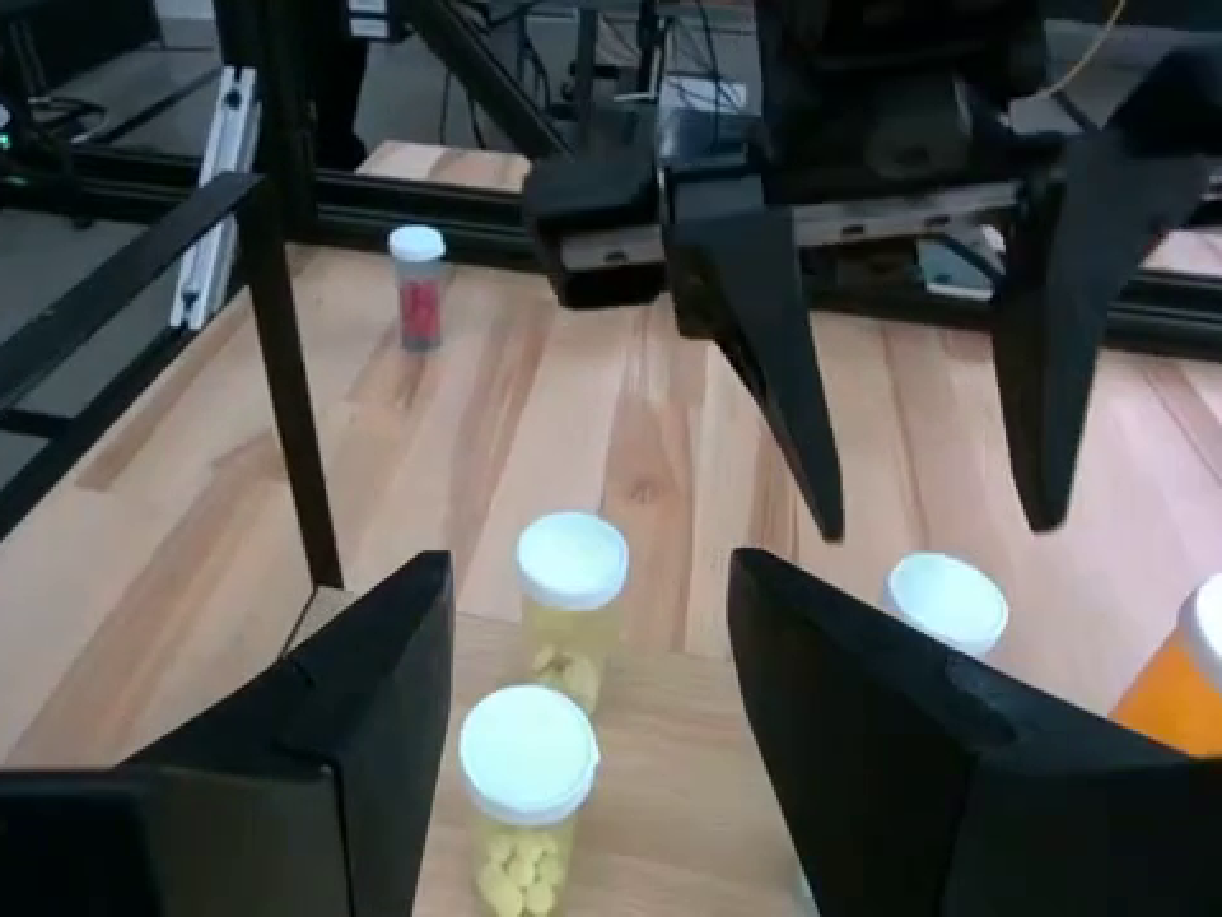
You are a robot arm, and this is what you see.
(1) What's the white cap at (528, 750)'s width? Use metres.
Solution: 0.025 m
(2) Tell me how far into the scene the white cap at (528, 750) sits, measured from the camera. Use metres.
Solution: 0.156 m
